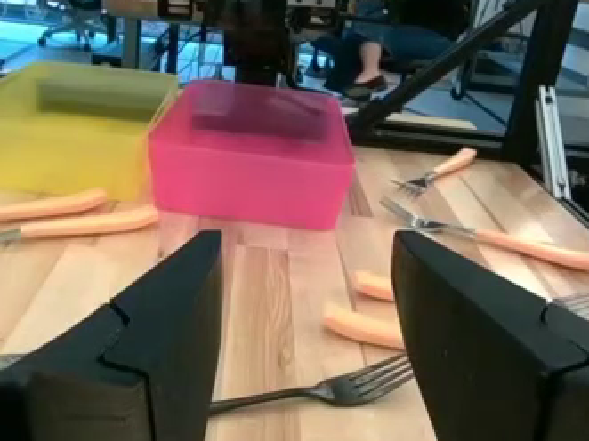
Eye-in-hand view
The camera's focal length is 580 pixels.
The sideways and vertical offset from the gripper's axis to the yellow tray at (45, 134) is 7.7 in left and 3.9 in down.
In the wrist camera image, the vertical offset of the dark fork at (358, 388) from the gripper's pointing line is 7.4 in down.
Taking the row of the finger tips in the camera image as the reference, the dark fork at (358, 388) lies below it.
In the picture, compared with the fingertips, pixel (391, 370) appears lower.
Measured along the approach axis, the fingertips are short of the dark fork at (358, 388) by 6.8 in.
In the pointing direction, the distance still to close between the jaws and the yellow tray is 15.1 in.
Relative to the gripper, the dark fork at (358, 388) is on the right.
